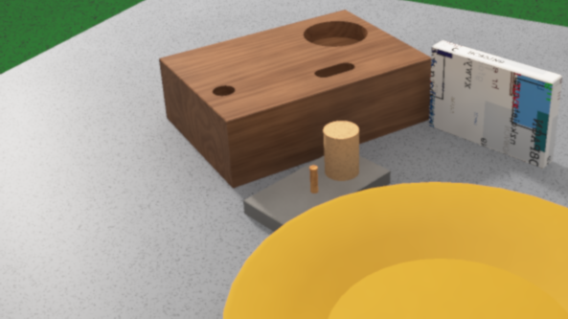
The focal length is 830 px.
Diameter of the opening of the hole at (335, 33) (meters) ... 0.04
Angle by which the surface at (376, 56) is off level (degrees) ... 0
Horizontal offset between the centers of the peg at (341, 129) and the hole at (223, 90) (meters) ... 0.08
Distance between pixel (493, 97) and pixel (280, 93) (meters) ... 0.13
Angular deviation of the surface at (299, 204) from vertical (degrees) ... 90
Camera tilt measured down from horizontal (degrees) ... 32
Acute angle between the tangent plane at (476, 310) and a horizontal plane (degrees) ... 0
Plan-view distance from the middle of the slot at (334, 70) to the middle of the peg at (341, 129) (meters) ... 0.06
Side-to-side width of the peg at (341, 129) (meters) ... 0.02
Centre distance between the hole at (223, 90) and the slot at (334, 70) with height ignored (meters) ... 0.07
